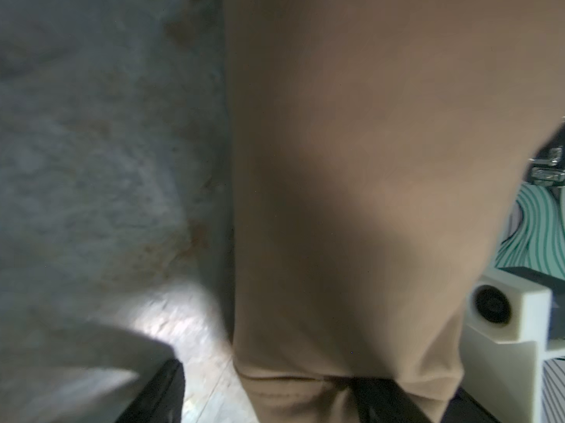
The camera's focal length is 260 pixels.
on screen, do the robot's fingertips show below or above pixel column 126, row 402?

Above.

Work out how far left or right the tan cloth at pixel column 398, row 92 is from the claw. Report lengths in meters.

Right: 0.025 m.

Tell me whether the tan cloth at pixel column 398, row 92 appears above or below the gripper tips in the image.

Above.

